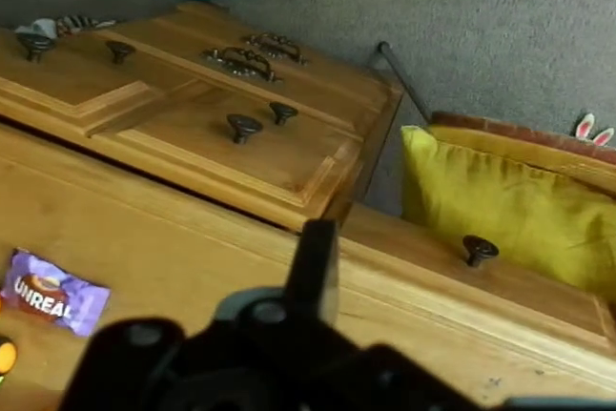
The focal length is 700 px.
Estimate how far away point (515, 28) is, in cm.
114.3
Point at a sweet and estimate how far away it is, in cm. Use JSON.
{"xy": [54, 293], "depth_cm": 49.5}
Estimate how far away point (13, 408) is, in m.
0.549
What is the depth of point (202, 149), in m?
0.539
